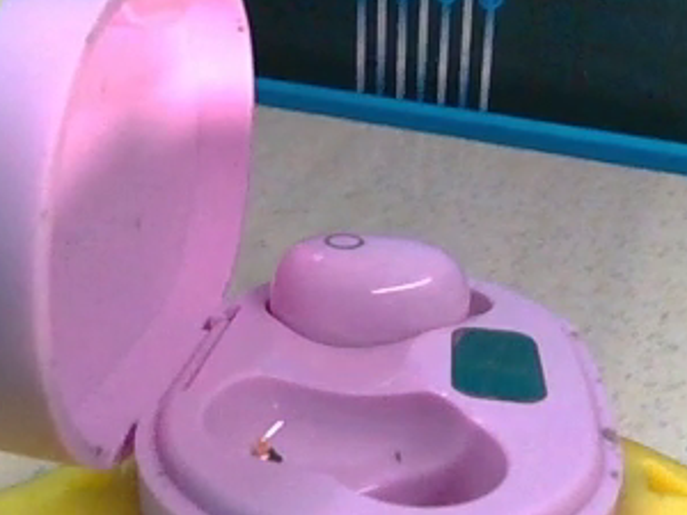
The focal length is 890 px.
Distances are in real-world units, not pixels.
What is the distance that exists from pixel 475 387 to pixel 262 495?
2.4 cm

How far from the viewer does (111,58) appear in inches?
3.02

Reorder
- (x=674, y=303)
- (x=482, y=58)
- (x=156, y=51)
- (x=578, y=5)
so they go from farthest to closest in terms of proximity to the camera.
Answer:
(x=482, y=58)
(x=578, y=5)
(x=674, y=303)
(x=156, y=51)

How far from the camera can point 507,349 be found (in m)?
0.085

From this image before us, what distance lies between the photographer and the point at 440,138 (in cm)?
67.0

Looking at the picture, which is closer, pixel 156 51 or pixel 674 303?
pixel 156 51

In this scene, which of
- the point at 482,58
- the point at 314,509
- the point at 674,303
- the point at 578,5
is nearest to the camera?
the point at 314,509

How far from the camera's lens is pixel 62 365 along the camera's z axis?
0.223 feet

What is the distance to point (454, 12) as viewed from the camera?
27.59 inches

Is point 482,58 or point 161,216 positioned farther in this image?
point 482,58

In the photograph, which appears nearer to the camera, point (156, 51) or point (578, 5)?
point (156, 51)

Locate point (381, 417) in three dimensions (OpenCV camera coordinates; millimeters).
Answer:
(3, 13, 77)

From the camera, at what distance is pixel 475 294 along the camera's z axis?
0.318 feet

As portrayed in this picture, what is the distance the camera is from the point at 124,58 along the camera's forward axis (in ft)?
0.259

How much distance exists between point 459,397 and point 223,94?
4.3cm

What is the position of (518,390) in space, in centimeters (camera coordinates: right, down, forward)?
(1.5, 1.1, 7.8)

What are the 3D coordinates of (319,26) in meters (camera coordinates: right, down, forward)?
(-0.021, -0.200, 0.757)

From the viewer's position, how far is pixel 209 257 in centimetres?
9.8

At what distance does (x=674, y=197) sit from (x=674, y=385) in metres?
0.197

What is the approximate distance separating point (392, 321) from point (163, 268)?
23 millimetres

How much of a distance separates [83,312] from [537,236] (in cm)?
48.9

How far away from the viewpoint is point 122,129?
0.262 ft

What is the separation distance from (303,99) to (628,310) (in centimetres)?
38.4
